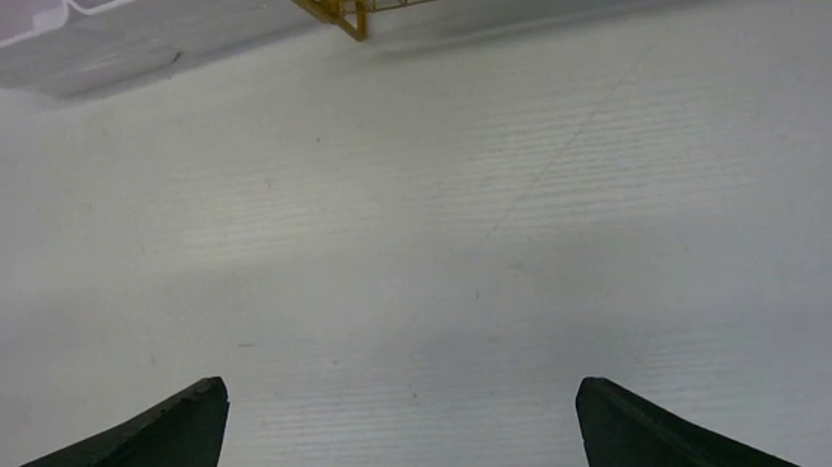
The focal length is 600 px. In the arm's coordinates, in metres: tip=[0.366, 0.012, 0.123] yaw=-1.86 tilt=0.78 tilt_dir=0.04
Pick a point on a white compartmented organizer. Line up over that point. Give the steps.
White compartmented organizer: at (71, 5)
Where the gripper would land: (491, 320)
Error right in the picture ≈ -0.154 m
Error up in the picture ≈ 0.133 m
Picture right, in the arm's axes = (cos(yaw), sin(yaw)) = (cos(-1.86), sin(-1.86)) = (-0.285, -0.958)
Picture up, in the arm's axes = (-sin(yaw), cos(yaw)) = (0.958, -0.285)
Move = error right × picture right + error up × picture up = -0.154 × (-0.285, -0.958) + 0.133 × (0.958, -0.285) = (0.171, 0.110) m
New position = tip + move = (0.366, 0.012) + (0.171, 0.110) = (0.537, 0.122) m
Length of the move = √(0.171² + 0.110²) = 0.203 m
Lined up before the move (within 0.02 m)? 0.203 ≥ 0.02, so no
